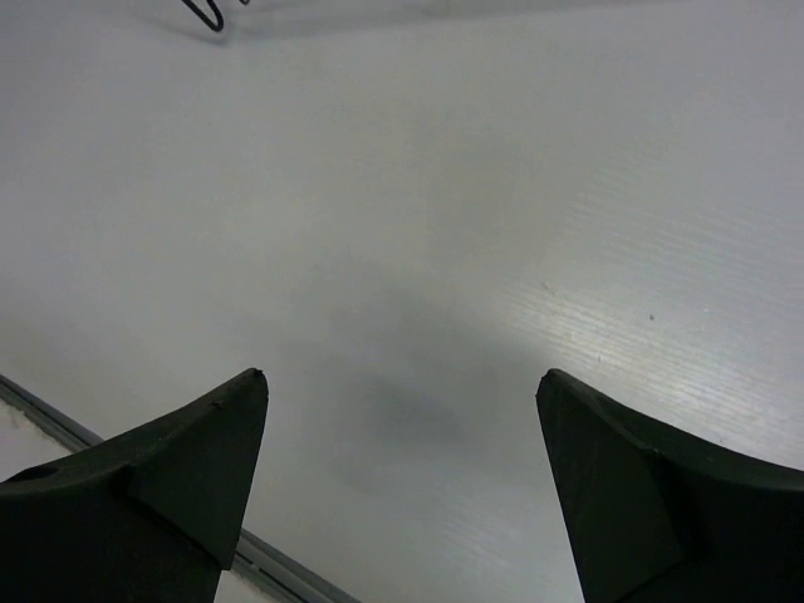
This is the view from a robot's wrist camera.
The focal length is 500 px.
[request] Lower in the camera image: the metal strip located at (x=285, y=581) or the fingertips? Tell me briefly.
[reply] In the camera image, the metal strip located at (x=285, y=581) appears lower than the fingertips.
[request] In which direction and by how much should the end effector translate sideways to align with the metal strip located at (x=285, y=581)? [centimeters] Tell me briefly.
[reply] Something like 8.1 centimeters to the left.
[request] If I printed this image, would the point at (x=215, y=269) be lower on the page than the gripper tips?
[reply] No.
